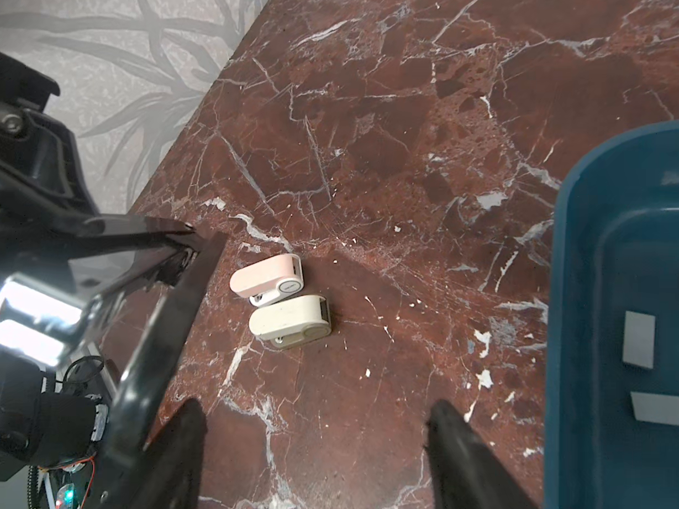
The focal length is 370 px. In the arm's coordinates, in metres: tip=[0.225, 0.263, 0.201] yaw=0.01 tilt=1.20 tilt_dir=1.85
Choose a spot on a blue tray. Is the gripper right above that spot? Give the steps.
Blue tray: pixel (566, 269)
Going straight down, the gripper lands at: (487, 464)
Error right in the picture: about 0.074 m
Error up in the picture: about 0.072 m
Picture right, in the arm's axes = (cos(yaw), sin(yaw)) = (cos(0.01), sin(0.01)) = (1.000, 0.010)
Picture up, in the arm's axes = (-sin(yaw), cos(yaw)) = (-0.010, 1.000)
Move = error right * picture right + error up * picture up = 0.074 * (1.000, 0.010) + 0.072 * (-0.010, 1.000) = (0.073, 0.073) m
Goal = tip + move = (0.225, 0.263) + (0.073, 0.073) = (0.298, 0.336) m
Length of the move = sqrt(0.073^2 + 0.073^2) = 0.103 m
Lined up (within 0.02 m)? 0.103 >= 0.02, so no
